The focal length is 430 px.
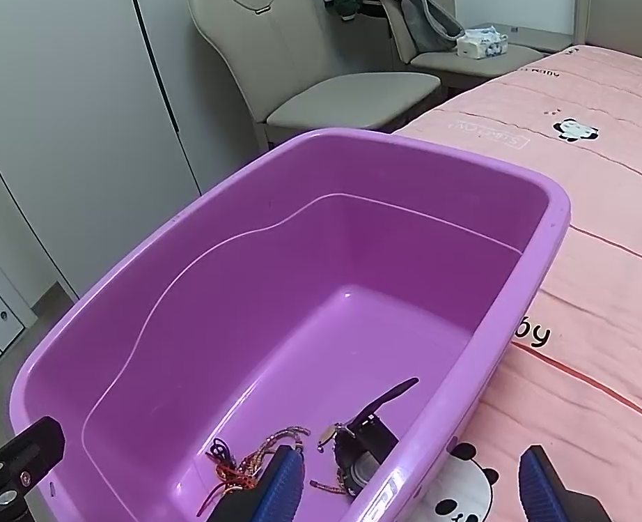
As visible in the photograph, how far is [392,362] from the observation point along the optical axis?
1.299 ft

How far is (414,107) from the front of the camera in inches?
41.36

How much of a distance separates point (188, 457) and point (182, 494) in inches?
1.40

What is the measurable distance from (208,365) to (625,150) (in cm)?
79.1

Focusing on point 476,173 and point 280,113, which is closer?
point 476,173

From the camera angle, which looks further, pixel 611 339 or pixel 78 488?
pixel 611 339

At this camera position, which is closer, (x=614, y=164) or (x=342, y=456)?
(x=342, y=456)

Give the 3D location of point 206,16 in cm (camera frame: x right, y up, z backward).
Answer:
(-33.3, 66.3, -98.5)

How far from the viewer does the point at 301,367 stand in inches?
16.28

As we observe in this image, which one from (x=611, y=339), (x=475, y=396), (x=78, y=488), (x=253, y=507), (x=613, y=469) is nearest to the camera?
(x=253, y=507)

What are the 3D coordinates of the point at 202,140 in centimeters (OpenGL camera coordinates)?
(-38.5, 39.5, -130.6)

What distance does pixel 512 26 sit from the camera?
5.427 ft

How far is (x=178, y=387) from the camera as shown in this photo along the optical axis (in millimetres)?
346

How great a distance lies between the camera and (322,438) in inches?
13.62

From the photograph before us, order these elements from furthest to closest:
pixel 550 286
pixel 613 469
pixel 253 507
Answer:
pixel 550 286 > pixel 613 469 > pixel 253 507

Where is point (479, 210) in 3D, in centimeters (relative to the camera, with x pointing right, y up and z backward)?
(12.4, 4.3, -32.5)

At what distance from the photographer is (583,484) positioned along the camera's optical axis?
0.257 m

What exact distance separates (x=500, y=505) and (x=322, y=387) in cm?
19.5

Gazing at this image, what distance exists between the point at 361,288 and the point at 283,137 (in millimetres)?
807

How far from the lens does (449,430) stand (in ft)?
0.502

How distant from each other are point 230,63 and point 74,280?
752 mm

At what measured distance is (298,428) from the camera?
35.9 cm

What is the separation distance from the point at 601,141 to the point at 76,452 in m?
0.909
